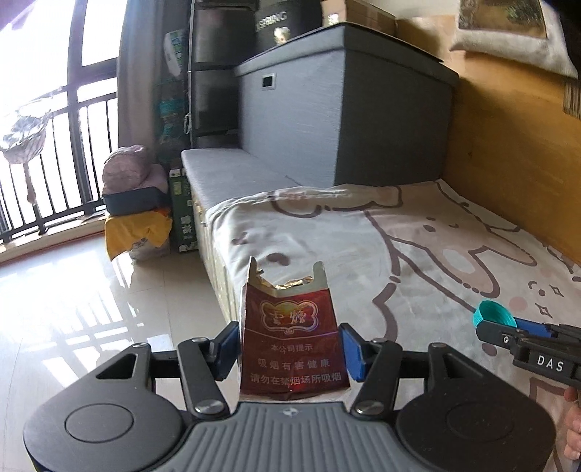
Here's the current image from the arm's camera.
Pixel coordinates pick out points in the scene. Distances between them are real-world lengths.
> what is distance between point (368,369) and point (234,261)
263 millimetres.
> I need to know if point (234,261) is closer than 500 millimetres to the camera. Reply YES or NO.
YES.
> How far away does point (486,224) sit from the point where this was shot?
492 millimetres.
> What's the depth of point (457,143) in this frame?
560 millimetres.
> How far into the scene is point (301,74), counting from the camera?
502 millimetres.
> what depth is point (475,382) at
61 millimetres.
